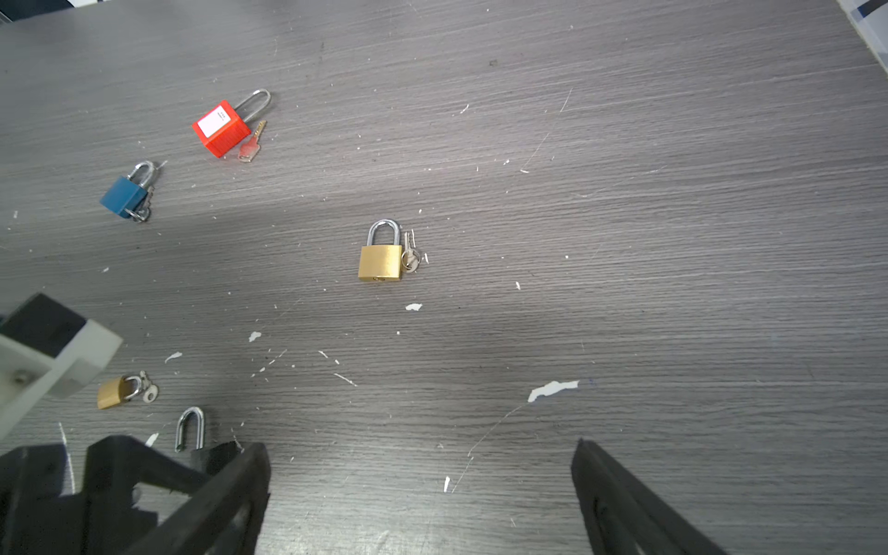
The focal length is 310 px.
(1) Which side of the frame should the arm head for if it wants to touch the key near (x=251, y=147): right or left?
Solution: left
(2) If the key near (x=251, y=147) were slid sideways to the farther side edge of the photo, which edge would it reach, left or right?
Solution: right
